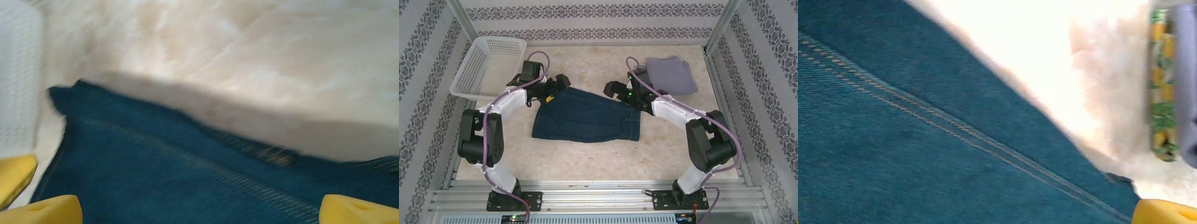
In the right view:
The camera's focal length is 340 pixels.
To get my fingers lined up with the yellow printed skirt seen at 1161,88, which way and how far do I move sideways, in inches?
Right: 9.3 inches.
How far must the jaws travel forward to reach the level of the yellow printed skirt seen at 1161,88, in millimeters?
Approximately 293 millimeters.
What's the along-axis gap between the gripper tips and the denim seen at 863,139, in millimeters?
Approximately 79 millimeters.
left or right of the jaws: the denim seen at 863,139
Left.
